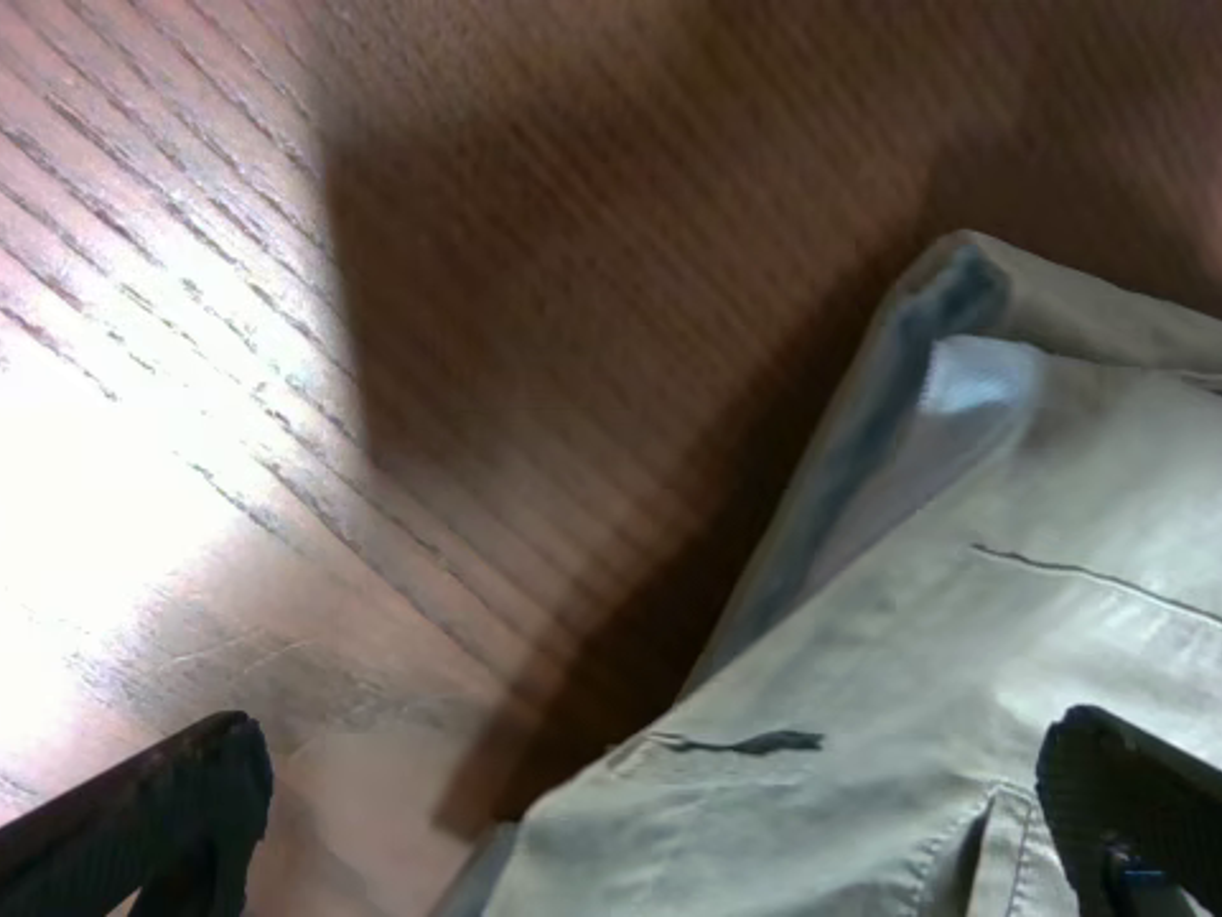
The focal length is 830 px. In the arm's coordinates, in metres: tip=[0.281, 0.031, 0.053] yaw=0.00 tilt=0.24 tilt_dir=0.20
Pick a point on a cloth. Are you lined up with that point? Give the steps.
Cloth: pixel (1118, 513)
Spot straight below the gripper: (569, 501)
Offset right in the image ~ 0.119 m
Offset up in the image ~ -0.011 m
Image right, in the arm's axes = (cos(yaw), sin(yaw)) = (cos(0.00), sin(0.00)) = (1.000, 0.000)
Image up, in the arm's axes = (-sin(yaw), cos(yaw)) = (0.000, 1.000)
Move = offset right * image right + offset up * image up = 0.119 * (1.000, 0.000) + (-0.011) * (0.000, 1.000) = (0.119, -0.011) m
Target = tip + move = (0.281, 0.031) + (0.119, -0.011) = (0.400, 0.020) m
Length of the move = sqrt(0.119**2 + (-0.011)**2) = 0.120 m
Lined up (within 0.02 m)? 0.120 >= 0.02, so no
